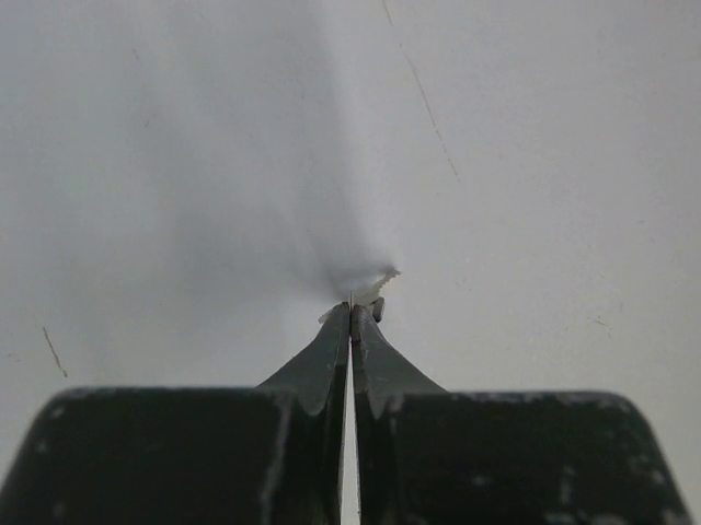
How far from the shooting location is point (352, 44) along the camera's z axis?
0.19m

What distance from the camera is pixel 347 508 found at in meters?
0.22

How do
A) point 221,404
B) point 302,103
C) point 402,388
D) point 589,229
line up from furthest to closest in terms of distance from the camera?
point 589,229
point 302,103
point 402,388
point 221,404

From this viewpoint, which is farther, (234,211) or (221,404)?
(234,211)

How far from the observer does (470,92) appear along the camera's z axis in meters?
0.20

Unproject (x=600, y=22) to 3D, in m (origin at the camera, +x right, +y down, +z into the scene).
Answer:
(0.114, -0.113, 0.196)

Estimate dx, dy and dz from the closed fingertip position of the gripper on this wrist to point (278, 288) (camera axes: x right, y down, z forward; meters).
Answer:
(-0.034, -0.007, 0.053)

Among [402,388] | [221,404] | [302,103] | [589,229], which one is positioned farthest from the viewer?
[589,229]

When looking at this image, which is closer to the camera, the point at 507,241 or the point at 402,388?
the point at 402,388

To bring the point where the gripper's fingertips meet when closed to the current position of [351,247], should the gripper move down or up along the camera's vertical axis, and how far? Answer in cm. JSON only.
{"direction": "up", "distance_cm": 2.6}

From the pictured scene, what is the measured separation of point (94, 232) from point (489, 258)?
0.18 metres

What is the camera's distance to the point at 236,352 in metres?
0.21

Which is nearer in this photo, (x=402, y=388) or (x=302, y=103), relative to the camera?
(x=402, y=388)

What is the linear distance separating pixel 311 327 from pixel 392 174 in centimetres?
8.2

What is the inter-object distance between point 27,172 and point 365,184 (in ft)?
0.49

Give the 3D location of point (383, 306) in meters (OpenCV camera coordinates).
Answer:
(0.014, 0.020, 0.209)

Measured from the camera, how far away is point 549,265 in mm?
213

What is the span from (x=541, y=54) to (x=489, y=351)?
0.14 m

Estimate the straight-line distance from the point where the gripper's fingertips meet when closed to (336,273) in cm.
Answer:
5.7

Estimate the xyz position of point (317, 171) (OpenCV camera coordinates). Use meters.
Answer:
(-0.017, -0.043, 0.196)

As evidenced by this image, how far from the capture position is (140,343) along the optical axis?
0.20m

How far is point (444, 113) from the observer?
197 millimetres

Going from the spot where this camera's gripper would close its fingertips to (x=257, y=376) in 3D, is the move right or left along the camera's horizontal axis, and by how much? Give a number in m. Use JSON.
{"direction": "left", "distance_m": 0.045}

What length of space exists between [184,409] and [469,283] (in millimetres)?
190

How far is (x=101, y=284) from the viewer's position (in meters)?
0.20

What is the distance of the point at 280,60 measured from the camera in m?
0.19

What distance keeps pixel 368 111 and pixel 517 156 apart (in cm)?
7.4
